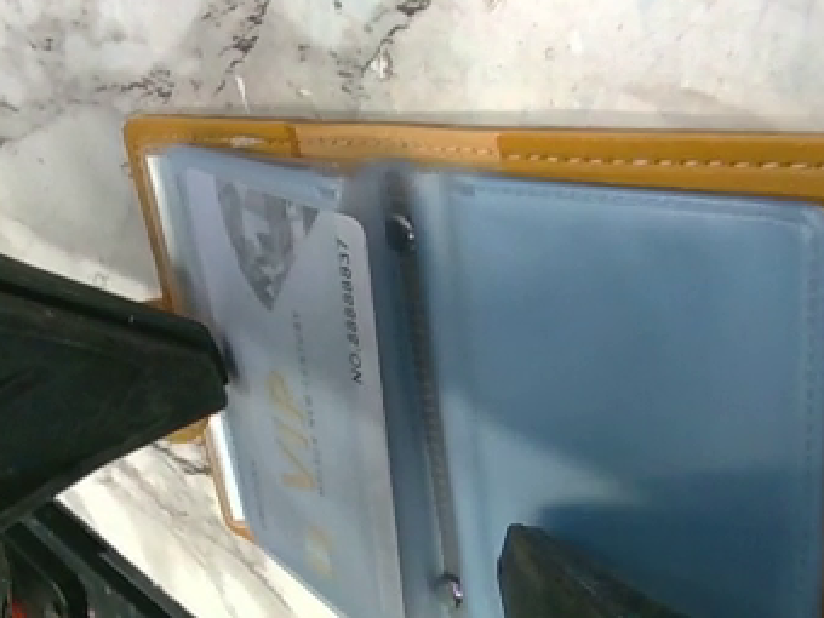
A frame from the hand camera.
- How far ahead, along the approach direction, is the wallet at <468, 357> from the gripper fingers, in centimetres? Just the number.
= 1.9
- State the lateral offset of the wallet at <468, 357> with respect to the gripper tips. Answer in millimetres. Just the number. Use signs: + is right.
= +33
